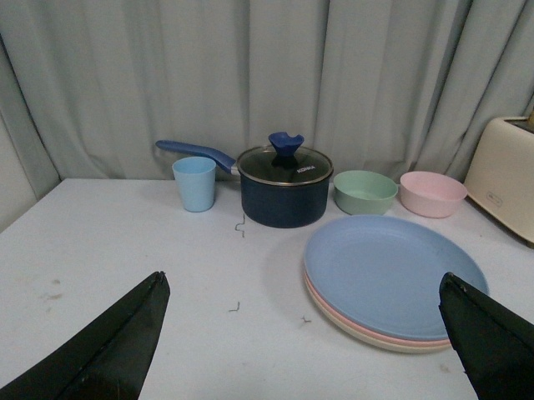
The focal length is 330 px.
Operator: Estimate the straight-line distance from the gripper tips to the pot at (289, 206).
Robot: Roughly 445 millimeters.
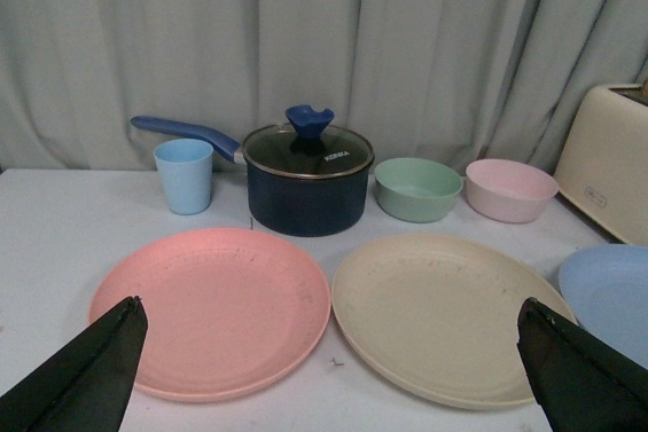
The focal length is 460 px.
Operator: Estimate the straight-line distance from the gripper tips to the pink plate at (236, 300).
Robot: Roughly 383 millimeters.
